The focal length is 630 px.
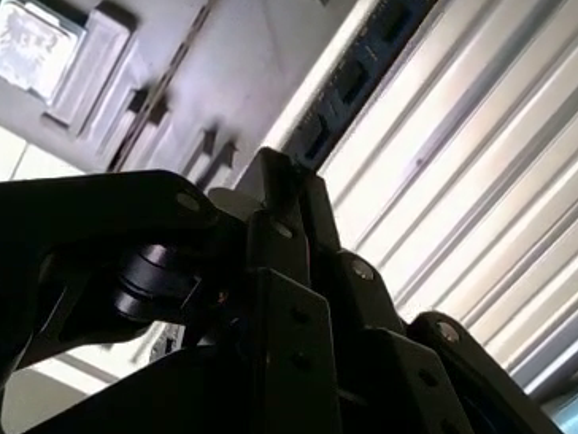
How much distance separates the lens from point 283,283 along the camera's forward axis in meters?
0.097

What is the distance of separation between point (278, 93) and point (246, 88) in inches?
0.55

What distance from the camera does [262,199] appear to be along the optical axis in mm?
135

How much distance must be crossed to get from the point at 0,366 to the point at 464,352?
79 millimetres

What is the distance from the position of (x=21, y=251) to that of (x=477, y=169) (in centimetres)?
25.4

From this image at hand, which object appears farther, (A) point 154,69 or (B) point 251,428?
(A) point 154,69

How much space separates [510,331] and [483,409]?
259mm

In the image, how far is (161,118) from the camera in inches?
10.77

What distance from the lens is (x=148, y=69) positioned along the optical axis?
26.6 centimetres

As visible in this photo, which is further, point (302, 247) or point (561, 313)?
point (561, 313)

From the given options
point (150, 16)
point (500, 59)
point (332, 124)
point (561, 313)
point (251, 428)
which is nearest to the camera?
point (251, 428)

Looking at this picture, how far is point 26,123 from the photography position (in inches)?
10.78

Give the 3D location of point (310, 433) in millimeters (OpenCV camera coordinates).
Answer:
(2, 24, 71)

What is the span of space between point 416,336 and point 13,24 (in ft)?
0.686

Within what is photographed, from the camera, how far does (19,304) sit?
72mm

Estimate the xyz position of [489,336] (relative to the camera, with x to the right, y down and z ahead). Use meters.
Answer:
(0.108, 0.064, 0.346)

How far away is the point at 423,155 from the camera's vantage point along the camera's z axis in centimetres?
29.6

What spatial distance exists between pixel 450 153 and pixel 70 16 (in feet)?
0.585

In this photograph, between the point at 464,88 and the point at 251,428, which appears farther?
the point at 464,88

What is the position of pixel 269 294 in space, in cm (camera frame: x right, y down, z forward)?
(-0.3, 1.1, 9.2)

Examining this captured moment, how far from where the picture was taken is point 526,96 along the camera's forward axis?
28.5 cm

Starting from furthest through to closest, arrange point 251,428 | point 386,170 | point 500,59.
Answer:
point 386,170 → point 500,59 → point 251,428

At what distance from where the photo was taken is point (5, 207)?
8.4cm
